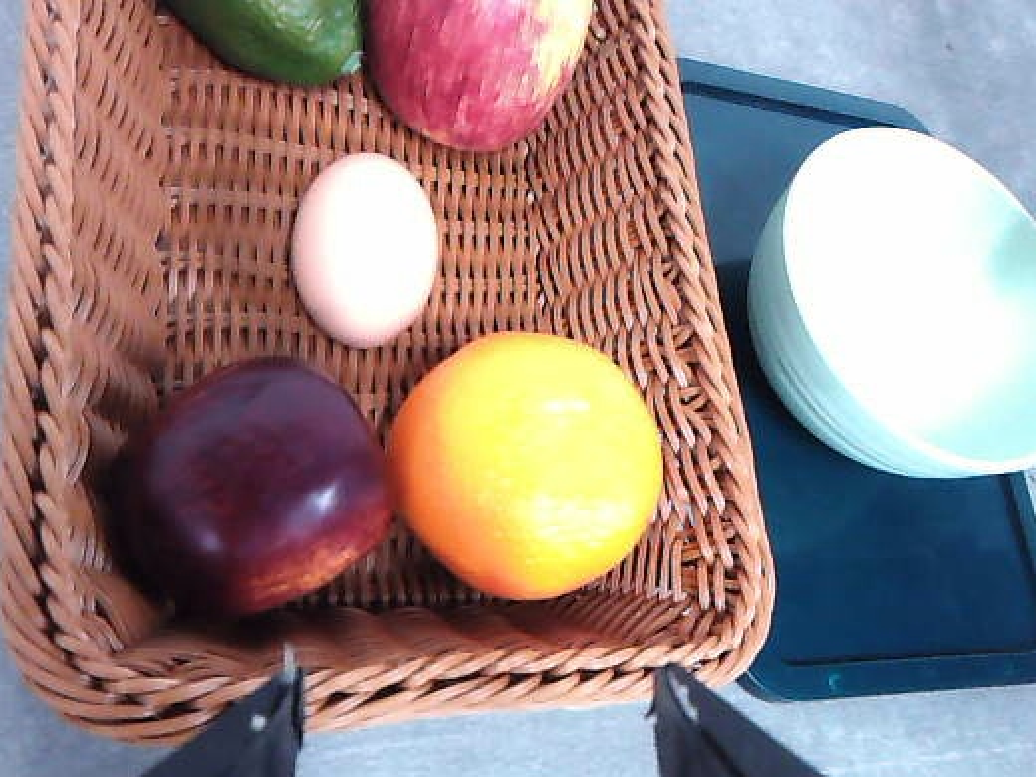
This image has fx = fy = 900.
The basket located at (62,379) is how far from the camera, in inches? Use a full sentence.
The z-distance from the camera to the basket located at (62,379) is 8.1 in.
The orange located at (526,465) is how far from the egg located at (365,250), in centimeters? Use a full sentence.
A string stretched from the egg located at (365,250) to the orange located at (526,465) would measure 8.3 cm.
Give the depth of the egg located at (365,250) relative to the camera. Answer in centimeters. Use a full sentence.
The camera sees the egg located at (365,250) at a depth of 26.4 cm.
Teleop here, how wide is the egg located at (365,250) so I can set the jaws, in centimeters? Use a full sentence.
The egg located at (365,250) has a width of 4.4 cm.
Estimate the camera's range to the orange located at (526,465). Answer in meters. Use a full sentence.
Measured from the camera, the orange located at (526,465) is 0.236 m away.
